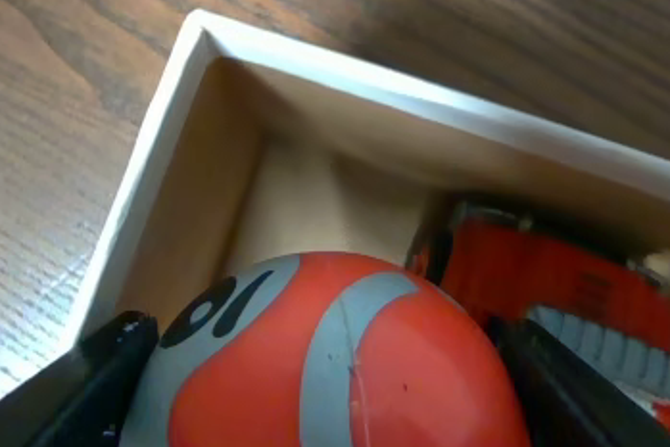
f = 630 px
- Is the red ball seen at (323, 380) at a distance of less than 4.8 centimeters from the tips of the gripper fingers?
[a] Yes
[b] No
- a
